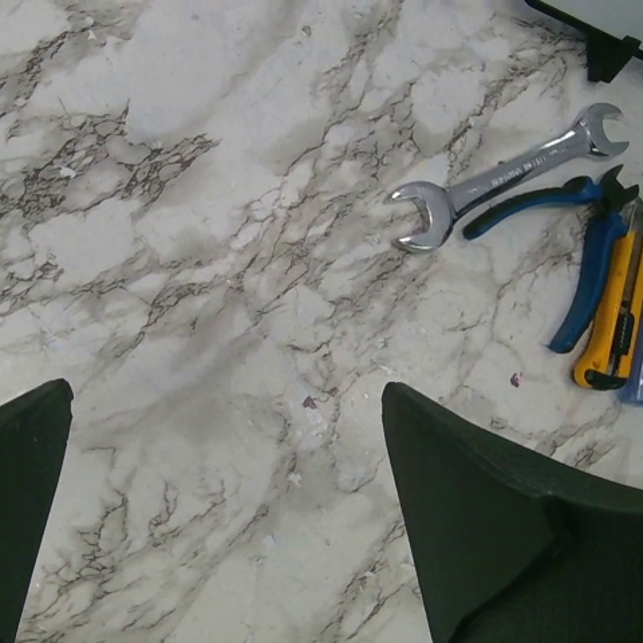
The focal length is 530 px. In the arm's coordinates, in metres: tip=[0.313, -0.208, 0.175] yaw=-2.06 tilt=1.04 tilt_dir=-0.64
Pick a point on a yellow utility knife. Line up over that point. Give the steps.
Yellow utility knife: at (603, 367)
Spot straight below the gripper: (168, 400)
Error right in the image: about 0.299 m
Error up in the image: about 0.022 m
Image right, in the arm's axes = (cos(yaw), sin(yaw)) = (cos(-2.06), sin(-2.06)) = (-0.470, -0.883)
Image up, in the arm's axes = (-sin(yaw), cos(yaw)) = (0.883, -0.470)
Move = error right * image right + error up * image up = 0.299 * (-0.470, -0.883) + 0.022 * (0.883, -0.470) = (-0.121, -0.274) m
New position = tip + move = (0.313, -0.208) + (-0.121, -0.274) = (0.192, -0.482) m
Distance to move = sqrt((-0.121)^2 + (-0.274)^2) = 0.300 m
Lined up already (within 0.02 m)? 0.300 >= 0.02, so no
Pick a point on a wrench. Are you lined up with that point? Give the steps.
Wrench: at (446, 204)
Spot straight below the gripper: (168, 400)
Error right in the image: about 0.182 m
Error up in the image: about 0.131 m
Image right, in the arm's axes = (cos(yaw), sin(yaw)) = (cos(-2.06), sin(-2.06)) = (-0.470, -0.883)
Image up, in the arm's axes = (-sin(yaw), cos(yaw)) = (0.883, -0.470)
Move = error right * image right + error up * image up = 0.182 * (-0.470, -0.883) + 0.131 * (0.883, -0.470) = (0.030, -0.222) m
New position = tip + move = (0.313, -0.208) + (0.030, -0.222) = (0.343, -0.430) m
Distance to move = sqrt(0.030^2 + (-0.222)^2) = 0.224 m
Lined up (within 0.02 m)? 0.224 >= 0.02, so no
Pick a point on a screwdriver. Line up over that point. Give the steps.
Screwdriver: at (639, 391)
Spot straight below the gripper: (168, 400)
Error right in the image: about 0.331 m
Error up in the image: about 0.005 m
Image right, in the arm's axes = (cos(yaw), sin(yaw)) = (cos(-2.06), sin(-2.06)) = (-0.470, -0.883)
Image up, in the arm's axes = (-sin(yaw), cos(yaw)) = (0.883, -0.470)
Move = error right * image right + error up * image up = 0.331 * (-0.470, -0.883) + 0.005 * (0.883, -0.470) = (-0.151, -0.295) m
New position = tip + move = (0.313, -0.208) + (-0.151, -0.295) = (0.162, -0.503) m
Distance to move = sqrt((-0.151)^2 + (-0.295)^2) = 0.331 m
Lined up already (within 0.02 m)? 0.331 >= 0.02, so no
